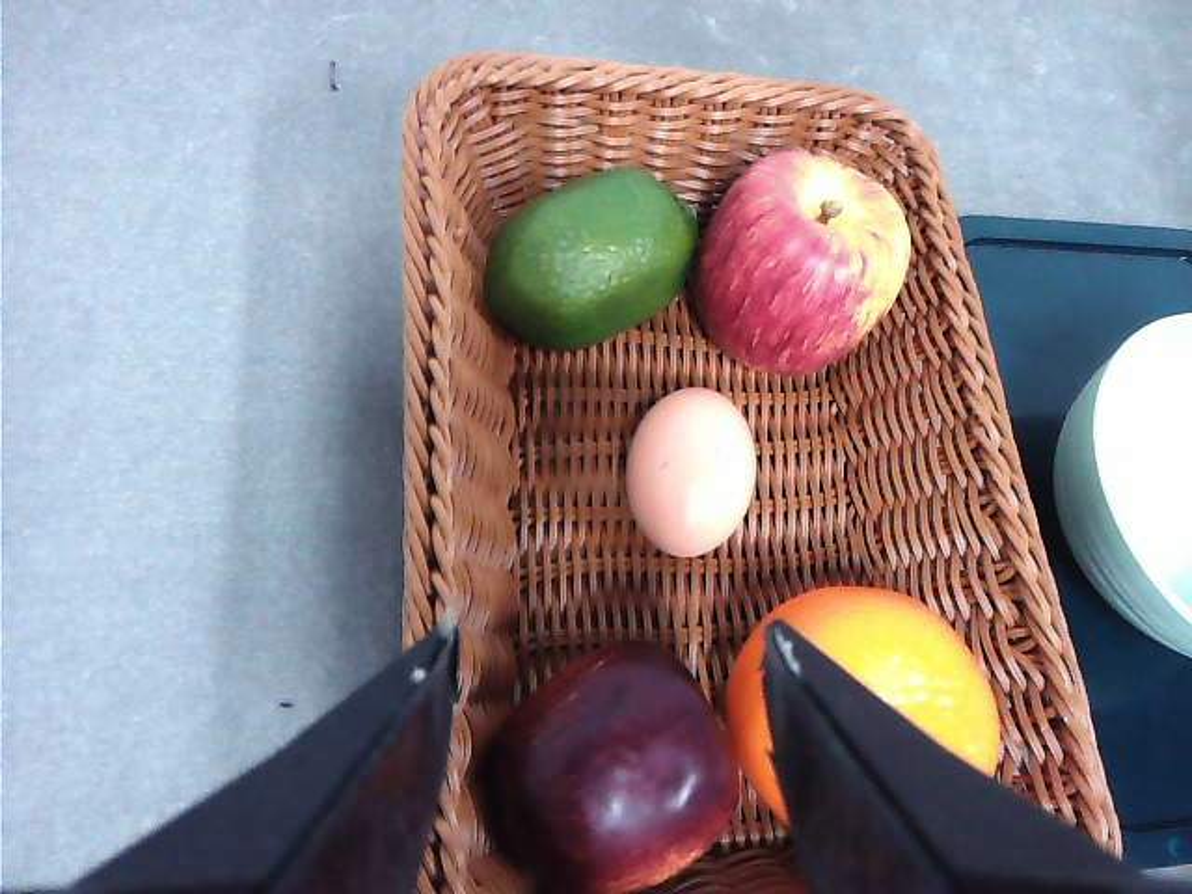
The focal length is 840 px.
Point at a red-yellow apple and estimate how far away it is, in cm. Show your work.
Position in the image: (805, 256)
Opposite edges: (750, 364), (849, 168)
Apparent span = √((849 - 750)² + (364 - 168)²) = 220 px
True span ≈ 7.6 cm
Depth = focal length · true span / apparent span = 840 · 7.6 / 220 = 29.0 cm
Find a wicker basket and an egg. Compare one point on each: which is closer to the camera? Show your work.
Wicker basket: pixel (891, 485), depth ≈ 31.2 cm
Egg: pixel (693, 457), depth ≈ 27.4 cm
Depths: 27.4 < 31.2
Closer to the camera: egg
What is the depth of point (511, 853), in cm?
22.8
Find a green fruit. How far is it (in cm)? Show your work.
Position in the image: (589, 259)
Opposite edges: (492, 308), (689, 210)
Apparent span = √((689 - 492)² + (308 - 210)²) = 220 px
True span ≈ 7.7 cm
Depth = focal length · true span / apparent span = 840 · 7.7 / 220 = 29.4 cm
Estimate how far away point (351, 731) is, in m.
0.094
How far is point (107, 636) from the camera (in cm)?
26.5
